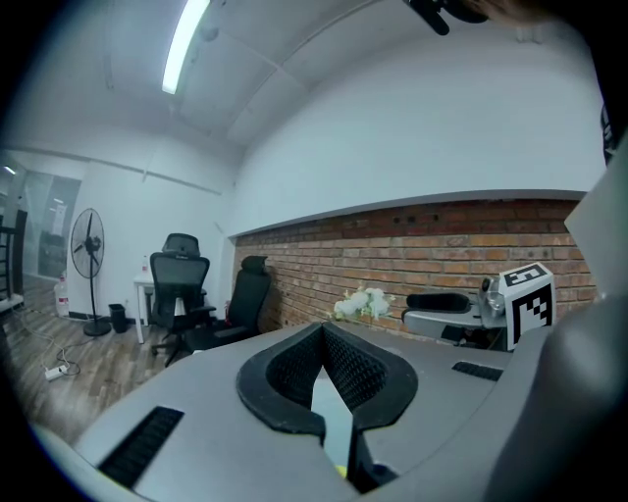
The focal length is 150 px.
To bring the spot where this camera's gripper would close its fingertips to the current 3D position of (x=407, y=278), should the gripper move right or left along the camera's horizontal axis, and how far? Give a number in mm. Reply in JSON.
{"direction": "right", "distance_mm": 414}

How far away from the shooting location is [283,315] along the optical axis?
1212 mm

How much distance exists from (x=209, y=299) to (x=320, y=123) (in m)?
2.68

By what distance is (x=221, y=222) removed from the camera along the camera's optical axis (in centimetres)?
215.4

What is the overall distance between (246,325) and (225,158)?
104.97 inches

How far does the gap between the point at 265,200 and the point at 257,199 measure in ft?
0.69

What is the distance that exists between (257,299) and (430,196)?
4.271 feet

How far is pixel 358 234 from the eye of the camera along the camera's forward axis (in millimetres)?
857

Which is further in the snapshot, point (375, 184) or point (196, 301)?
point (196, 301)

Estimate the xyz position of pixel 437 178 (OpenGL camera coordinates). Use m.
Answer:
(0.482, 0.289, -0.485)

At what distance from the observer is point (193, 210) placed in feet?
6.02

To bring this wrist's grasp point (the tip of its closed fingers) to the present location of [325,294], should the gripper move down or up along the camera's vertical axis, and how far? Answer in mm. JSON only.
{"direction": "down", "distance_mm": 249}

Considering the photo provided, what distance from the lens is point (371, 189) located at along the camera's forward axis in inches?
26.78

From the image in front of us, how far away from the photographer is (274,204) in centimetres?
125.6

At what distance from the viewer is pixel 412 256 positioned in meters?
0.65

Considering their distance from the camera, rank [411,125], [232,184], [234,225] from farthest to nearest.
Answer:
[232,184], [234,225], [411,125]

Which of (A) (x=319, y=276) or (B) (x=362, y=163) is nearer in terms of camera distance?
(B) (x=362, y=163)

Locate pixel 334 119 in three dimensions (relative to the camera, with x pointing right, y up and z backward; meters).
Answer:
(0.109, 0.995, -0.921)

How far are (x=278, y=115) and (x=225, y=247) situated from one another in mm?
2153

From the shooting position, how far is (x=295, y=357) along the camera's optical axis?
0.08 m

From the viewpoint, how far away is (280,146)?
4.589 feet

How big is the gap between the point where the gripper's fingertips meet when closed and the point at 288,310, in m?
1.19

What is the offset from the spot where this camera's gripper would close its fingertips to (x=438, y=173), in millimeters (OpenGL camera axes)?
(483, 370, -372)

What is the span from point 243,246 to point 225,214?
774 millimetres

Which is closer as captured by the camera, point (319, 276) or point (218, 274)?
point (319, 276)

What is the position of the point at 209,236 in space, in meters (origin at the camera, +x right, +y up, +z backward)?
(-1.729, 0.192, -2.022)

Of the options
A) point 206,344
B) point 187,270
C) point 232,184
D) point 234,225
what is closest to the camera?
point 206,344
